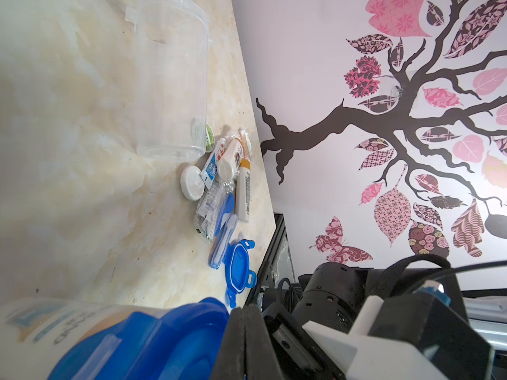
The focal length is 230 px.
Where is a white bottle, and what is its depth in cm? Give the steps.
Pixel: (243, 199)
Opposite edges: (242, 221), (244, 158)
Size in pixels = sqrt((244 - 242)^2 + (221 - 158)^2) = 63 px
Physical size: about 12.1 cm
Distance = focal length * physical size / size in pixels = 230 * 12.1 / 63 = 44.2 cm
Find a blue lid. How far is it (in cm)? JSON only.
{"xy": [240, 277], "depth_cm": 44.0}
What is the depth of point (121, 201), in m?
0.220
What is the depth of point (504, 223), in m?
0.571
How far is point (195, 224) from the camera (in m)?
0.309
